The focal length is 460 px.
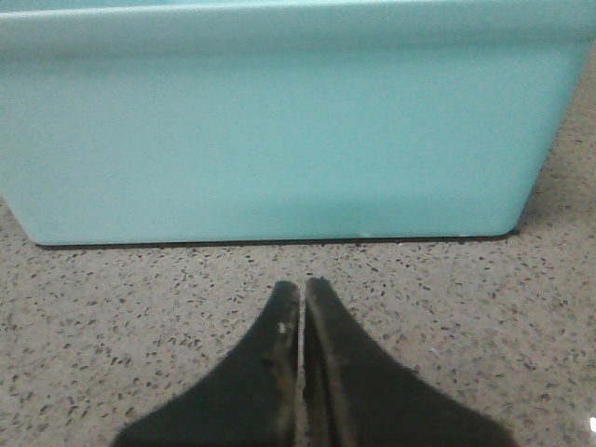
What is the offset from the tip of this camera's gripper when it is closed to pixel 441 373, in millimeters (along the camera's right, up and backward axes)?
(47, -22, -33)

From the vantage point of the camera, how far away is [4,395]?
147mm

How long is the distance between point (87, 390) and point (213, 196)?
3.12 inches

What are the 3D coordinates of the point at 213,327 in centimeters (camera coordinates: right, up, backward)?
(-3.1, -4.4, -16.7)

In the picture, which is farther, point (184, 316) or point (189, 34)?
point (184, 316)

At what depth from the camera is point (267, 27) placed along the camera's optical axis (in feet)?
0.47

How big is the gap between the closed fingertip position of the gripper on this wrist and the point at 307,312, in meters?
0.02

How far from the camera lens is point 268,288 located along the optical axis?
0.594 ft

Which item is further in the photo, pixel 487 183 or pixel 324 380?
pixel 487 183

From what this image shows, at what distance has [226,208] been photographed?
18.7cm

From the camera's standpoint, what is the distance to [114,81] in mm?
154

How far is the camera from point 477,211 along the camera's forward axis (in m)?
0.19

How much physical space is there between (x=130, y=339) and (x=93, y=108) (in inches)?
3.23

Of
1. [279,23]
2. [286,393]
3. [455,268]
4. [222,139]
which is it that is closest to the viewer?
[286,393]

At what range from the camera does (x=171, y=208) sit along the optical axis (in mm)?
188

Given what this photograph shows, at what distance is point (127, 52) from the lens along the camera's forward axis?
148 mm

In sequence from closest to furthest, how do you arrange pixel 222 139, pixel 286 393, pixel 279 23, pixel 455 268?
pixel 286 393 → pixel 279 23 → pixel 222 139 → pixel 455 268

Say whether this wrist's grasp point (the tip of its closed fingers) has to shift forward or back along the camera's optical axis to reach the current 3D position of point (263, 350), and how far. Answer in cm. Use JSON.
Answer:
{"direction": "back", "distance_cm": 3.9}

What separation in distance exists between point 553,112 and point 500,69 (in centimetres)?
2.7

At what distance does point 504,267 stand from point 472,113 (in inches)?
2.71

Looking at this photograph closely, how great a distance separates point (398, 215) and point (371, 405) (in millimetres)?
132

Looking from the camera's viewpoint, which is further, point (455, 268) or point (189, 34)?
point (455, 268)

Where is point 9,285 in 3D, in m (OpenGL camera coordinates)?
(-0.116, -0.032, -0.186)

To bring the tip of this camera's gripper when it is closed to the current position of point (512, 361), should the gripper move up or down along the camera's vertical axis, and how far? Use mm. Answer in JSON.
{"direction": "down", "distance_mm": 19}

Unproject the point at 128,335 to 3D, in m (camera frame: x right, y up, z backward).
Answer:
(-0.061, -0.047, -0.165)

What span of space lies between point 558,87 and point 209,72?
0.374 ft

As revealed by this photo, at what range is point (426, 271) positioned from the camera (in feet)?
0.61
